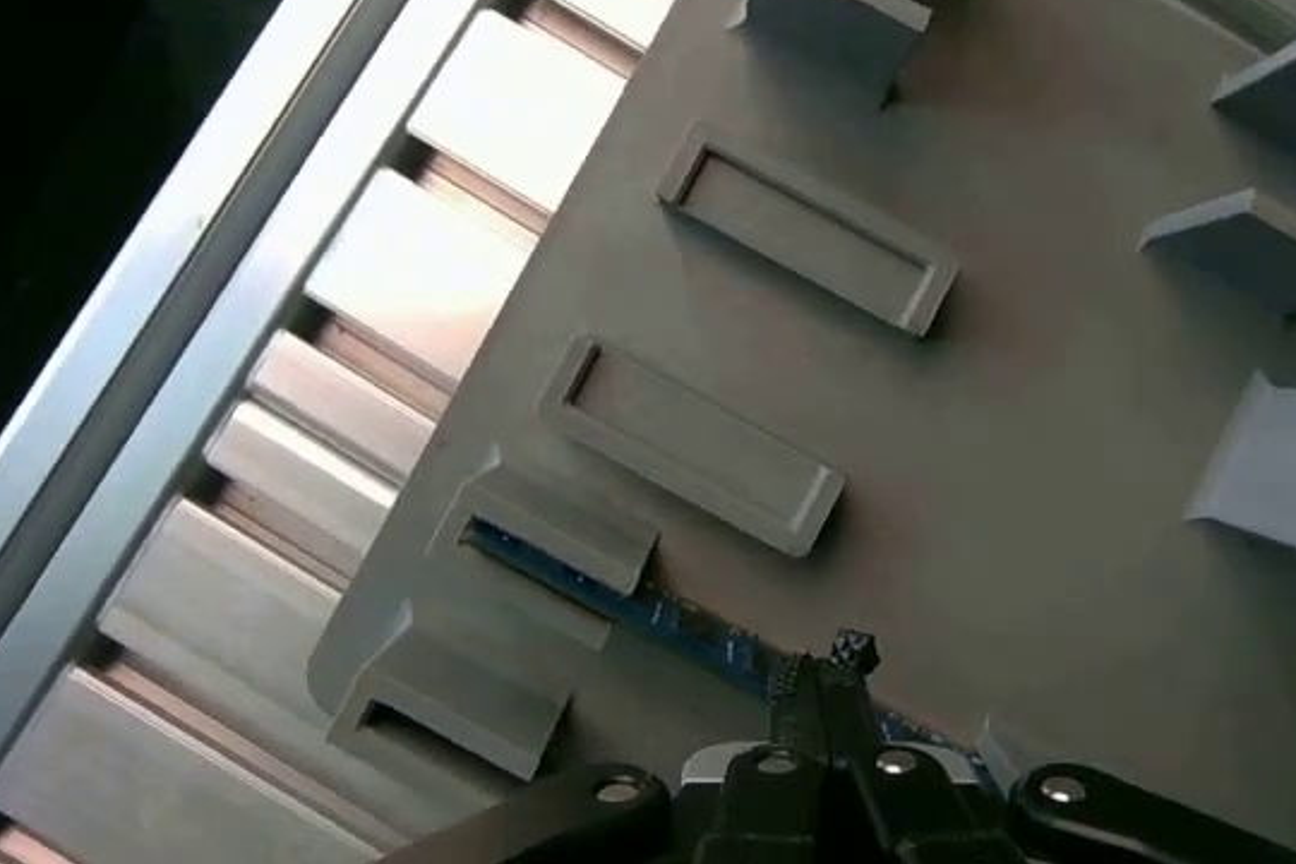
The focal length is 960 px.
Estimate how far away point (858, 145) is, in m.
0.193
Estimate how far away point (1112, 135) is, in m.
0.194
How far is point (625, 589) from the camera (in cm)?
16.5
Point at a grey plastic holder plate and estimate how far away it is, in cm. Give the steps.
Pixel: (766, 205)
Edges: (675, 156), (942, 298)
Span in pixels = √((942 - 675)² + (298 - 156)²) = 302 px
Real span ≈ 5.7 cm
Depth = focal length × real span / span in pixels = 960 × 5.7 / 302 = 18.1 cm
